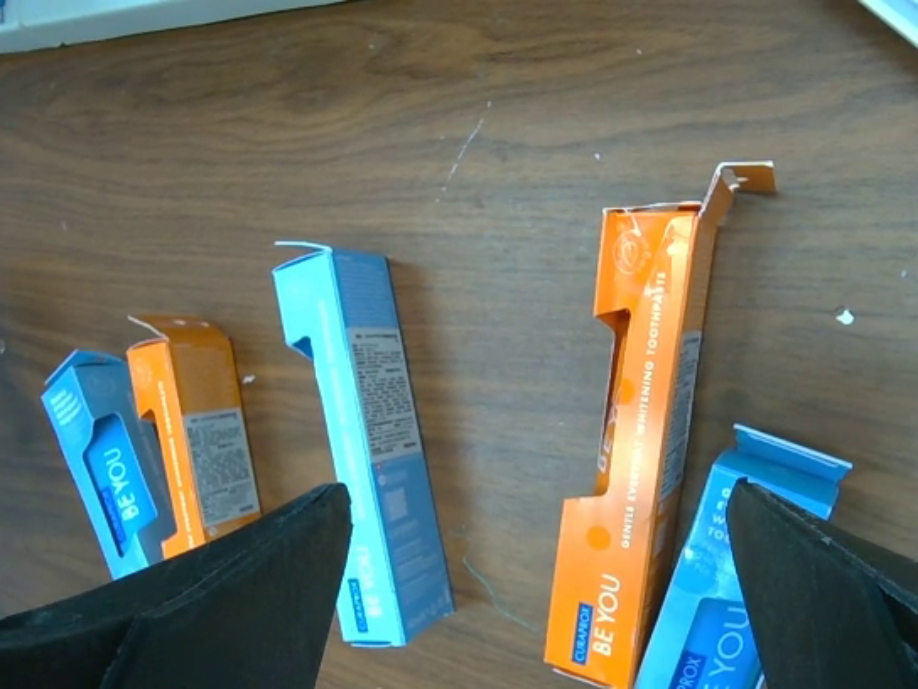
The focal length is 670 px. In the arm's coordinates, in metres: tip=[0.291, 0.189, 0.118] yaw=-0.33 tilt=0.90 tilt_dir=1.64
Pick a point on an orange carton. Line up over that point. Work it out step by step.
Orange carton: pixel (615, 549)
Going straight down, the gripper lands at: (634, 459)
Gap right in the image ≈ -0.007 m
Gap up in the image ≈ -0.031 m
Image right, in the arm's axes = (cos(yaw), sin(yaw)) = (cos(-0.33), sin(-0.33)) = (0.946, -0.324)
Image up, in the arm's axes = (-sin(yaw), cos(yaw)) = (0.324, 0.946)
Move = gap right * image right + gap up * image up = -0.007 * (0.946, -0.324) + (-0.031) * (0.324, 0.946) = (-0.017, -0.027) m
New position = tip + move = (0.291, 0.189) + (-0.017, -0.027) = (0.274, 0.162) m
Length of the move = sqrt((-0.017)^2 + (-0.027)^2) = 0.032 m
Lined up before moving (within 0.02 m)? 0.032 >= 0.02, so no
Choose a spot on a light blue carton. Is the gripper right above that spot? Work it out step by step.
Light blue carton: pixel (336, 296)
Going straight down, the gripper lands at: (634, 459)
Gap right in the image ≈ -0.121 m
Gap up in the image ≈ 0.056 m
Image right, in the arm's axes = (cos(yaw), sin(yaw)) = (cos(-0.33), sin(-0.33)) = (0.946, -0.324)
Image up, in the arm's axes = (-sin(yaw), cos(yaw)) = (0.324, 0.946)
Move = gap right * image right + gap up * image up = -0.121 * (0.946, -0.324) + 0.056 * (0.324, 0.946) = (-0.096, 0.092) m
New position = tip + move = (0.291, 0.189) + (-0.096, 0.092) = (0.195, 0.281) m
Length of the move = sqrt((-0.096)^2 + 0.092^2) = 0.133 m
Lined up (within 0.02 m)? 0.133 >= 0.02, so no
